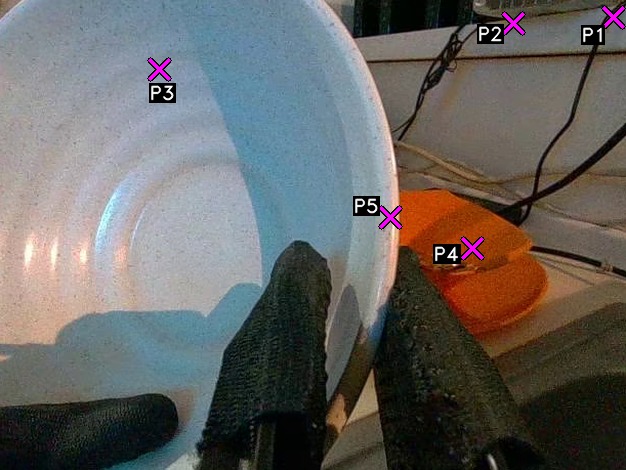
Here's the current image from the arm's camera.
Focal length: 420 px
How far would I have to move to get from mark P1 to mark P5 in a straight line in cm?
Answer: 41.3 centimeters
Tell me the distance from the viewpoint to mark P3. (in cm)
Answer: 14.5 centimeters
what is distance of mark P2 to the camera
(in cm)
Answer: 43.0 centimeters
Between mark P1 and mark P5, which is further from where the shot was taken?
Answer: Mark P1
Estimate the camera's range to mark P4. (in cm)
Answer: 36.3 centimeters
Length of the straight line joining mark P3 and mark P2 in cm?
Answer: 42.3 centimeters
